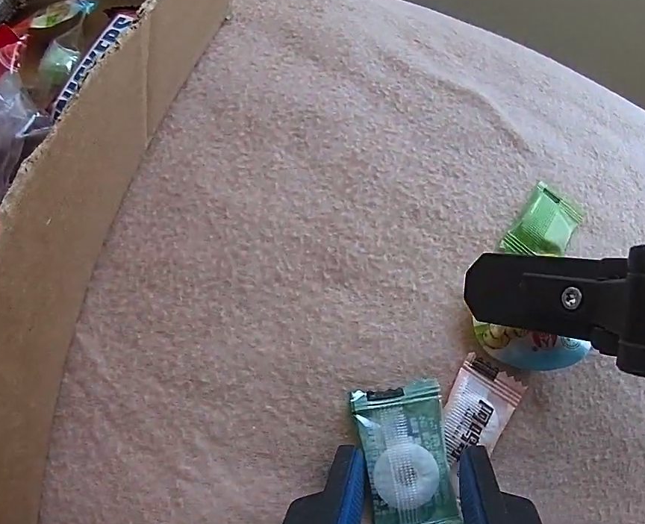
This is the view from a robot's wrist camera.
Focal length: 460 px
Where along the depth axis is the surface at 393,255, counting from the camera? 15.1 centimetres
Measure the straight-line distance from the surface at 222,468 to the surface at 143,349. 4.0 centimetres
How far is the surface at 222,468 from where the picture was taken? 11.1 centimetres
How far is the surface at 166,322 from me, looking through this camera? 12.8 centimetres
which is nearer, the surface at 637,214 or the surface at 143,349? the surface at 143,349
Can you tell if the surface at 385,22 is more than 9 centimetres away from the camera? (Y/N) Y
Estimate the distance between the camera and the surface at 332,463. 10.8 centimetres
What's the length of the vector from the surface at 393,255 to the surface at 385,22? 13.7 centimetres
